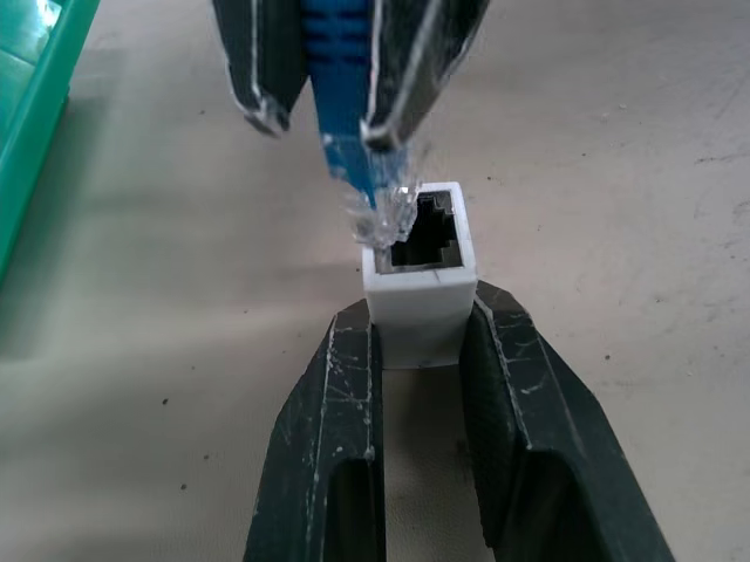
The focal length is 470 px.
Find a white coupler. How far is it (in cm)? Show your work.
Pixel: (421, 275)
Endpoints: (364, 283), (476, 269)
Size in the image = sqrt((476 - 364)^2 + (283 - 269)^2) = 113 px
Real size ≈ 1.8 cm
Depth = focal length * real size / size in the image = 470 * 1.8 / 113 = 7.5 cm
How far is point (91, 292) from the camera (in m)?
0.12
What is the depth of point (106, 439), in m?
0.10
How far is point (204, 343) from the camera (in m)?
0.11
